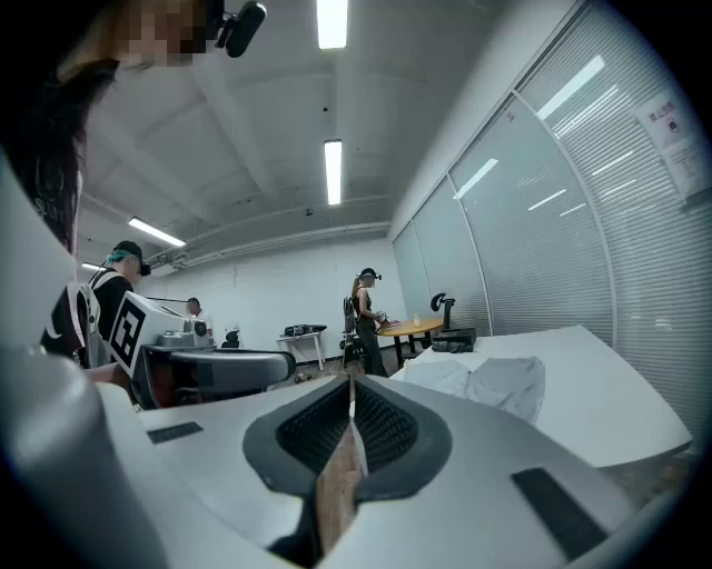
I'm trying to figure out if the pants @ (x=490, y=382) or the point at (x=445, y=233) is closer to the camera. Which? The pants @ (x=490, y=382).
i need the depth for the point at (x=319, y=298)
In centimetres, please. Roughly 336.1 centimetres.
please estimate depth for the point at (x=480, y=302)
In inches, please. Roughly 58.2 inches.
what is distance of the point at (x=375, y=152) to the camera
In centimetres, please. Roughly 238.8 centimetres.
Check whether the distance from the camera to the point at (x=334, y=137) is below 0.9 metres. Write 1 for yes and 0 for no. 0
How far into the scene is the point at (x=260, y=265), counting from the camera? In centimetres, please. Roughly 337.1 centimetres.
